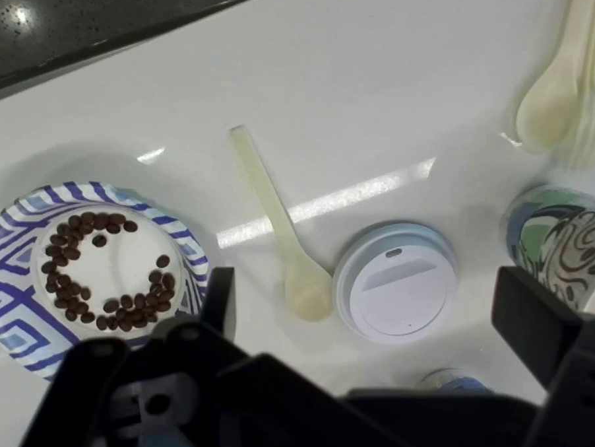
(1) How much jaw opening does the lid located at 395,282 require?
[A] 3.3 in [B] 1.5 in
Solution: A
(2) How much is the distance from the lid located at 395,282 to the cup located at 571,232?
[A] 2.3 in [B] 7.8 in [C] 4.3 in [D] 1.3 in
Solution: C
